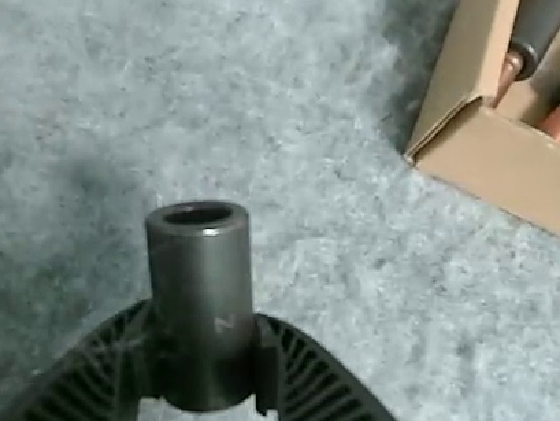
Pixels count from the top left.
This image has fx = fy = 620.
Query: What is the true 3D distance from the spot at pixel x=74, y=205 to the dark sleeve at x=197, y=276 in cm? Round it. Number only.
Result: 7
Query: Checking: how far is the spot at pixel x=7, y=199 from my camera right now in cm? Round it. Number only.
Result: 15
Query: distance camera the dark sleeve at x=197, y=276
Measure in cm. Round it. Number only.
Result: 10
Query: How do the spot at pixel x=40, y=180 and the spot at pixel x=392, y=95 compare, which is closer to the camera?
Result: spot at pixel x=40, y=180
Query: In terms of depth, which comes first from the camera: the spot at pixel x=74, y=205 or the spot at pixel x=256, y=63?
Result: spot at pixel x=74, y=205
Query: Given 7 cm, is the spot at pixel x=252, y=130 nearer the camera than that? Reply YES or NO.
Result: NO.
Query: What's the range from the camera to the spot at pixel x=349, y=187 in cm? Round it. Number only.
Result: 18
Query: how far is the spot at pixel x=252, y=130 from the spot at pixel x=256, y=63 in real life
Measure in cm. Round it. Number only.
Result: 2
